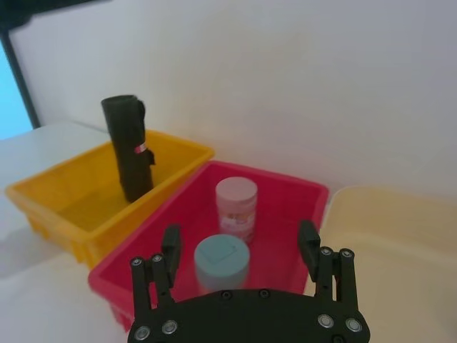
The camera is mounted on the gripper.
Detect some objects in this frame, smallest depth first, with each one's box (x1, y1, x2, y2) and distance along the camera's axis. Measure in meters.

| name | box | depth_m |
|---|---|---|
| light blue lidded jar | [194, 234, 250, 294] | 0.242 |
| pink lidded jar | [216, 177, 258, 243] | 0.322 |
| red plastic bin | [89, 161, 328, 330] | 0.343 |
| beige plastic bin | [321, 187, 457, 343] | 0.359 |
| dark green cylindrical object | [101, 95, 154, 202] | 0.363 |
| yellow plastic bin | [6, 131, 214, 269] | 0.435 |

